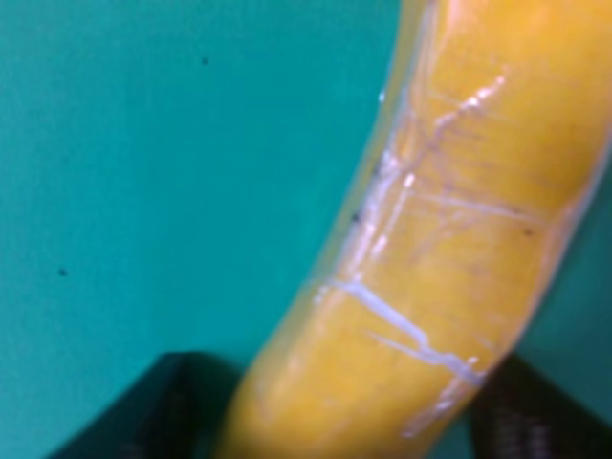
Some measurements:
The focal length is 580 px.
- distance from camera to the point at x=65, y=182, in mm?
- approximately 118 mm
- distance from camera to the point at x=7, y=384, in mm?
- approximately 129 mm
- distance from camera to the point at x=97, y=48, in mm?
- approximately 112 mm
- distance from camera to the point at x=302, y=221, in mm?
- approximately 121 mm
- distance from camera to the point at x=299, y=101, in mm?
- approximately 115 mm
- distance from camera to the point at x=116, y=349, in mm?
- approximately 127 mm
